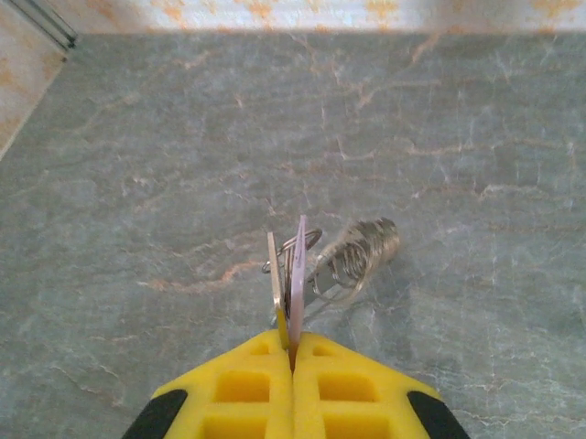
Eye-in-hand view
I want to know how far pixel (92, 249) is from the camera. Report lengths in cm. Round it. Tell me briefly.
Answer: Around 38 cm.
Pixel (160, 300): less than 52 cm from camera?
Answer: yes
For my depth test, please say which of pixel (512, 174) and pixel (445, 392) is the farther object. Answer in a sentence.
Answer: That would be pixel (512, 174).
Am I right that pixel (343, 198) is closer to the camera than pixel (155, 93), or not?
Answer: yes
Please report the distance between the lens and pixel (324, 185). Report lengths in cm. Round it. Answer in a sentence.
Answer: Pixel (324, 185) sits about 31 cm away.
